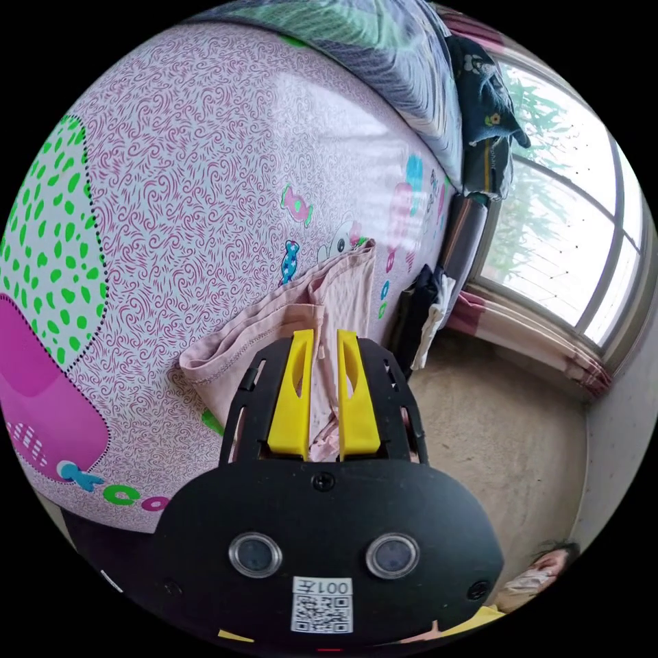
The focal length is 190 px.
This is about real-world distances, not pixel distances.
| est. distance the point at 288,214 to the point at 443,298 | 53cm |
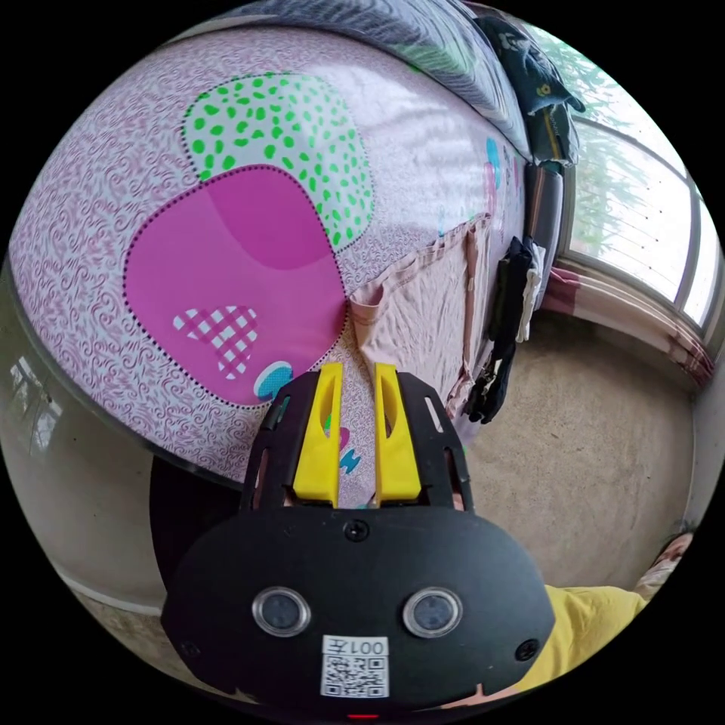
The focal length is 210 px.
| est. distance the point at 532,373 to the point at 371,300 | 156cm |
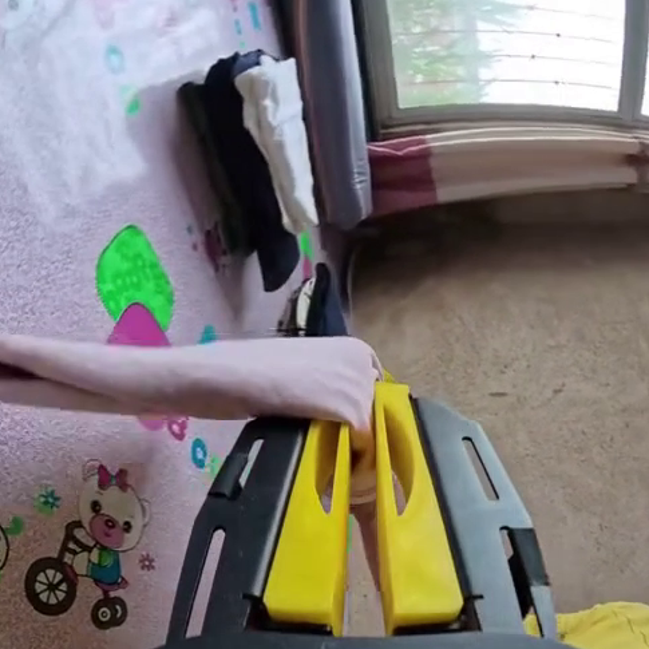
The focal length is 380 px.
| est. distance the point at 443,106 to the point at 644,201 | 116cm |
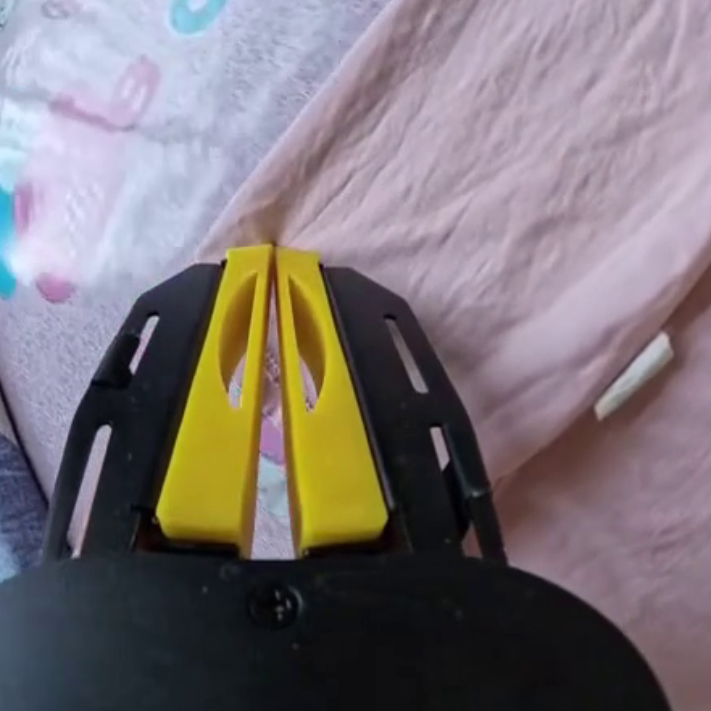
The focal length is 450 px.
| est. distance the point at 237,54 to the point at 5,473 | 31cm |
